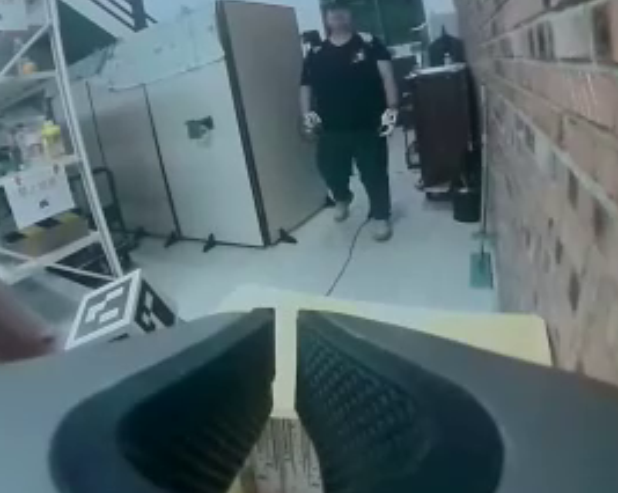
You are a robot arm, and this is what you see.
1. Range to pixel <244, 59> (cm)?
about 203 cm
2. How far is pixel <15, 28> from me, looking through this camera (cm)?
about 101 cm
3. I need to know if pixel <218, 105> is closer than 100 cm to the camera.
no
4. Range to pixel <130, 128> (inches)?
about 103 in
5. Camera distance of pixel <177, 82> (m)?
about 2.20 m
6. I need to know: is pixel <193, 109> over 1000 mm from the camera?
yes
